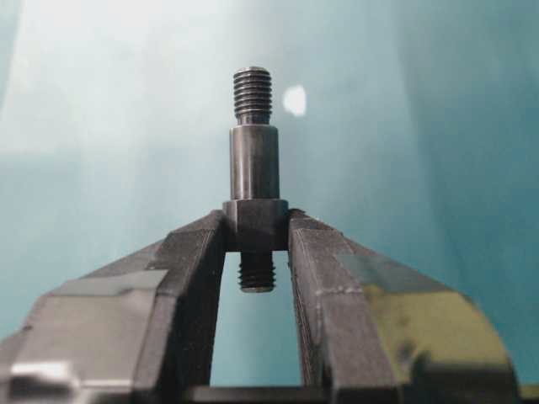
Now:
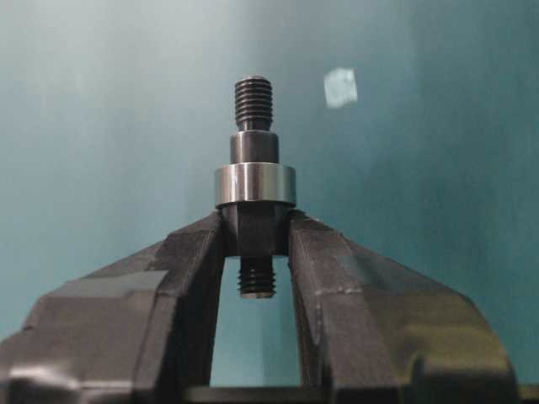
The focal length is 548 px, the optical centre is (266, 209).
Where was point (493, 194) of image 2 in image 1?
hidden
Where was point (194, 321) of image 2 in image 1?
on the gripper
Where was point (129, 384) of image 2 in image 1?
on the gripper
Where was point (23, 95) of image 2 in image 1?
[62, 261]
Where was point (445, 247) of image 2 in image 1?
hidden
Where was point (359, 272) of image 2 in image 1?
on the gripper
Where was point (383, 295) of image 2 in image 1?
on the gripper
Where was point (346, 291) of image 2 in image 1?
on the gripper
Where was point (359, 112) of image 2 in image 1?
hidden
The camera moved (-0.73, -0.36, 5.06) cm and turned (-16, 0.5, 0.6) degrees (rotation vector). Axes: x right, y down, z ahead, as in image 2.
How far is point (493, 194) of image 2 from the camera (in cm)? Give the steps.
Same point in image 1: hidden, so can't triangulate
Estimated depth ≈ 18.7 cm
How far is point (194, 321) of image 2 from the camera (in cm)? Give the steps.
Same point in image 1: it moves with the camera, so can't triangulate
Estimated depth ≈ 10.8 cm
